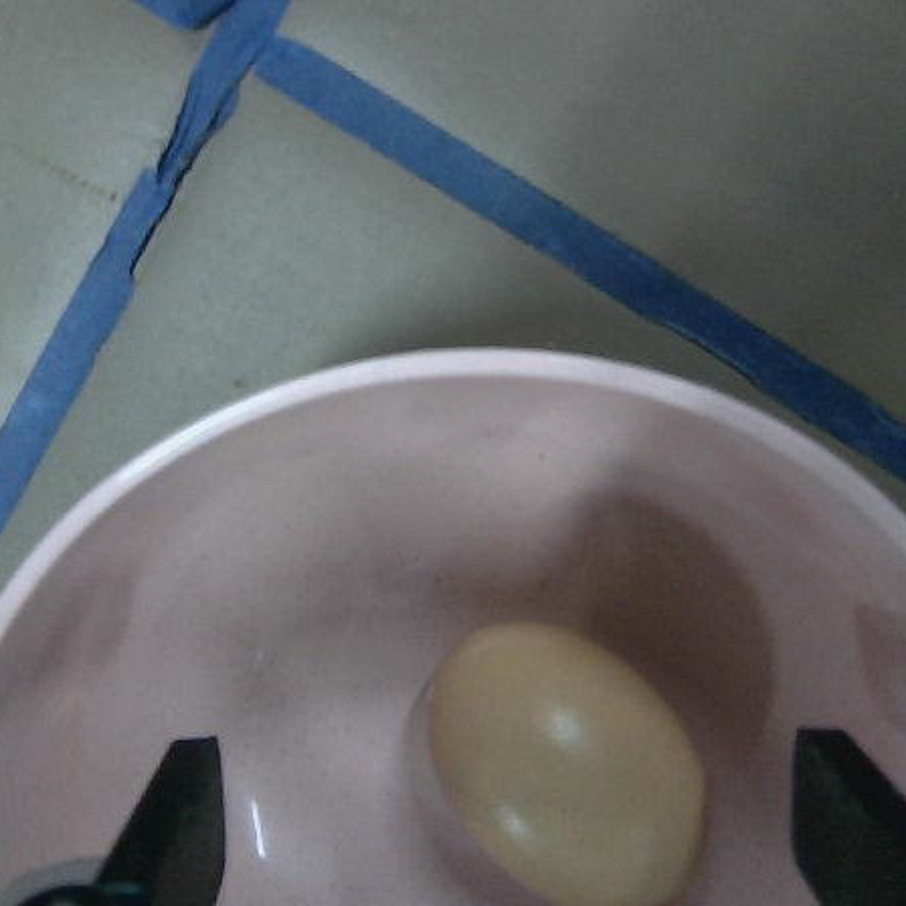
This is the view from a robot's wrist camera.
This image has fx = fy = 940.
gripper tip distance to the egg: 11 mm
